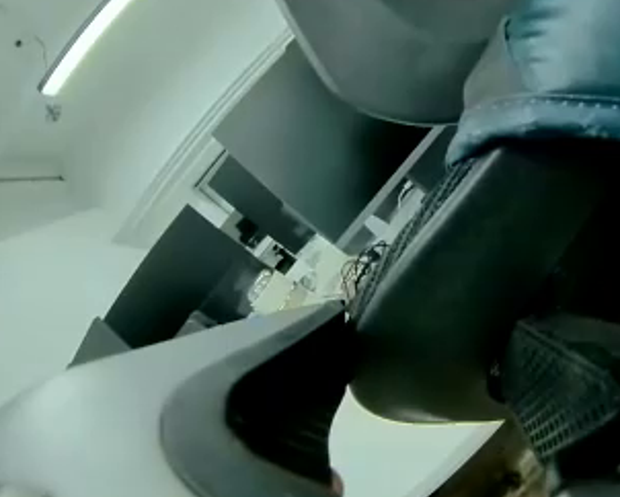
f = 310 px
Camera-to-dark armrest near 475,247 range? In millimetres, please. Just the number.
80
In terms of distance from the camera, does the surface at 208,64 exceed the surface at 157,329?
Yes
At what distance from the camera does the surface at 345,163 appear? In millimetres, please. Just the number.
537
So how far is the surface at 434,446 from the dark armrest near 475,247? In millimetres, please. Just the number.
328
